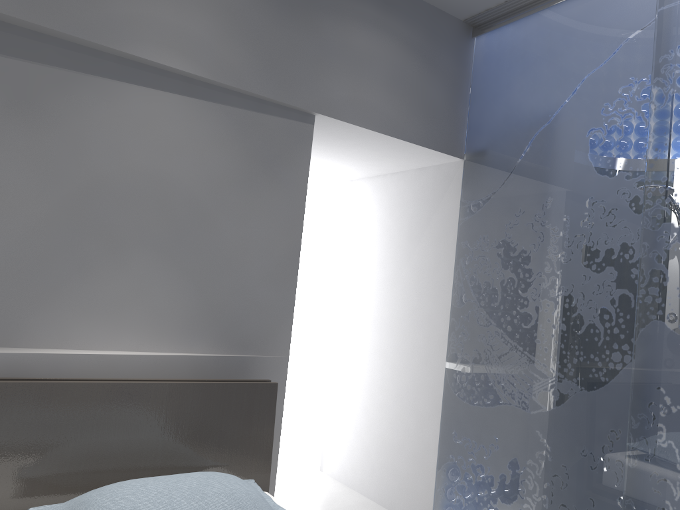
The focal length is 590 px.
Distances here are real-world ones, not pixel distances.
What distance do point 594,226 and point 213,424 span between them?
5.74ft

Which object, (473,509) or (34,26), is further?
(473,509)

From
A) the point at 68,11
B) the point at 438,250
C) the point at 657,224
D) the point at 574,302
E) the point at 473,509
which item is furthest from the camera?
the point at 438,250

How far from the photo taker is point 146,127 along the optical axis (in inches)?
89.3

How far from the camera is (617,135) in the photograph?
2463 millimetres

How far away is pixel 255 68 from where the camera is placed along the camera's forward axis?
248 cm

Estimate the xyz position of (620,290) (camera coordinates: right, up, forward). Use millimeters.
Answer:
(1127, -143, 2366)

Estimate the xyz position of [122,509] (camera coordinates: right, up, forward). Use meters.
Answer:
(-0.59, -0.68, 1.59)

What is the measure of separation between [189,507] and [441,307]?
1.89 meters

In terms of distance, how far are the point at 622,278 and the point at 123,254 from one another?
77.1 inches

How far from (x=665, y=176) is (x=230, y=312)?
1.80m

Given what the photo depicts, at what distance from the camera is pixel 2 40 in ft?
6.56

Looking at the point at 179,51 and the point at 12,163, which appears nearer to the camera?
the point at 12,163

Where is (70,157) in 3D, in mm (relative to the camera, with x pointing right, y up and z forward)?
(-968, 350, 2118)

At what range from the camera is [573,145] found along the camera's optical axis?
2.63 meters

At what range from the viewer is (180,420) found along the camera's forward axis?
2.11 metres

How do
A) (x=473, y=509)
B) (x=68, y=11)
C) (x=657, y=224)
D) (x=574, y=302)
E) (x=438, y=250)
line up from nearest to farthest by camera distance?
(x=68, y=11), (x=657, y=224), (x=574, y=302), (x=473, y=509), (x=438, y=250)

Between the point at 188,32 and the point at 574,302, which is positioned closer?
the point at 188,32

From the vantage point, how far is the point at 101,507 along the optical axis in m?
1.59

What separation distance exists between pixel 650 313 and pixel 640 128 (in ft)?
2.46

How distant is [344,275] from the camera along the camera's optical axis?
404 centimetres

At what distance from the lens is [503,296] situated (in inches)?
112

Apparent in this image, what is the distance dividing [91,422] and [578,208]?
211cm
